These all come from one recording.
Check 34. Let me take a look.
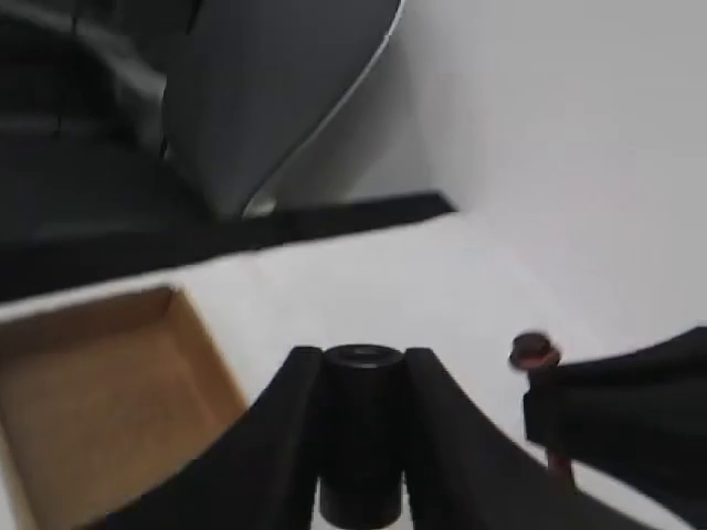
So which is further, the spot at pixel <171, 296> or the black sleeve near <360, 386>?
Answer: The spot at pixel <171, 296>.
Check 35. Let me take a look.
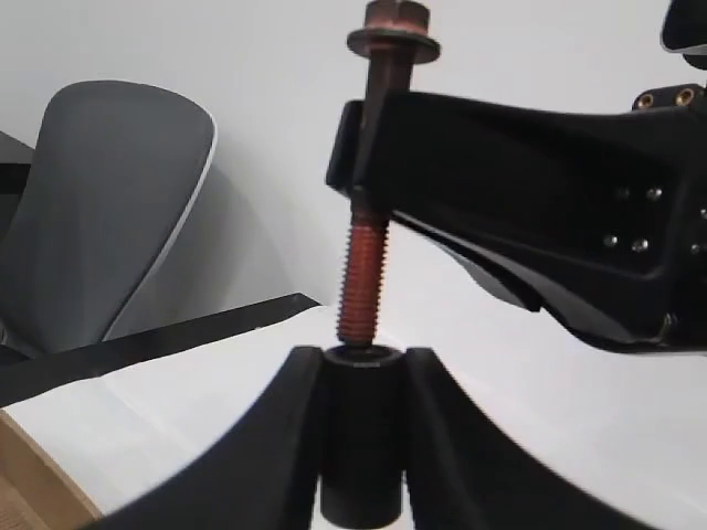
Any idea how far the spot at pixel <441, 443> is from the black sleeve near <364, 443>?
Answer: Roughly 30 mm.
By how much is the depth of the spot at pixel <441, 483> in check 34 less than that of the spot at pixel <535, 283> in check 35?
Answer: 56 mm.
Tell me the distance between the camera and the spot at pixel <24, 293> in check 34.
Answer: Roughly 459 mm.
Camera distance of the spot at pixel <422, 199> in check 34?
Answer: Roughly 842 mm.
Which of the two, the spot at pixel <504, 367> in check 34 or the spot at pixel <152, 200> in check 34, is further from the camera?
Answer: The spot at pixel <152, 200> in check 34.
